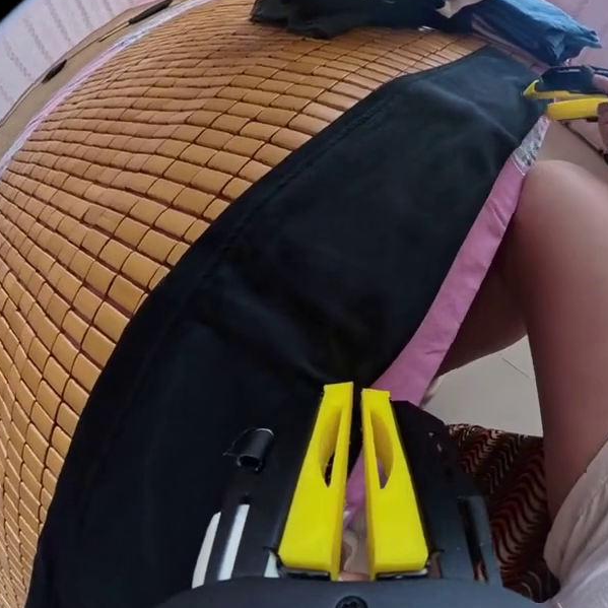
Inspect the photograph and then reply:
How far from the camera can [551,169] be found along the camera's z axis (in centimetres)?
19.8

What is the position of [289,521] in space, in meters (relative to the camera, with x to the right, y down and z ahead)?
(-0.006, 0.053, 0.058)

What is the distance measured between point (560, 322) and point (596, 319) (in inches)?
1.26

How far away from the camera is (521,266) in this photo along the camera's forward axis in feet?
0.72

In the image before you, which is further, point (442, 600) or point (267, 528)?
point (267, 528)

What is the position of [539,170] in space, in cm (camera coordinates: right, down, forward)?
(21.0, -14.9, 20.9)

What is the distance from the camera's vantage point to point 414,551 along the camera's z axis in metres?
0.04

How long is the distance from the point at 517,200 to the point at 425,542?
0.949ft

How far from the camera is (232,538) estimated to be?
0.181 feet

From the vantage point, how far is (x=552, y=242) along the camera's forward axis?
18.2 centimetres

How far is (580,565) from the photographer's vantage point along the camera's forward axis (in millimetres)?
75

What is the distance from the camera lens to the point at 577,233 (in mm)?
161

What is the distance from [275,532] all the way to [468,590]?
47mm

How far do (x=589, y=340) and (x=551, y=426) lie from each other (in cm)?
8.0

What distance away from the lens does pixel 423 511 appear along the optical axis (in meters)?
0.06

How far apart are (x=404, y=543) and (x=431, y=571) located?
1.0 centimetres

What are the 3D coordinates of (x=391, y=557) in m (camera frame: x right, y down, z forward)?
(0.018, 0.056, 0.045)

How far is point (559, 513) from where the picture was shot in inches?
4.66
